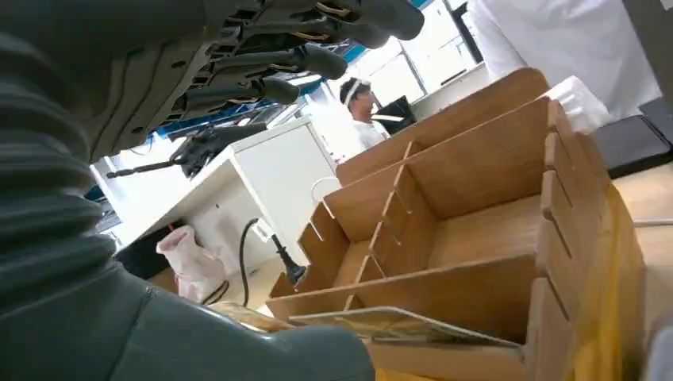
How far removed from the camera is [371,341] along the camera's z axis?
0.149 meters

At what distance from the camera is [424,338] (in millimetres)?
126

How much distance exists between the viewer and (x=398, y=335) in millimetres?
130

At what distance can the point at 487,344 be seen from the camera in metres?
0.115

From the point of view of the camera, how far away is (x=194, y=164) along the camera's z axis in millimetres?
634
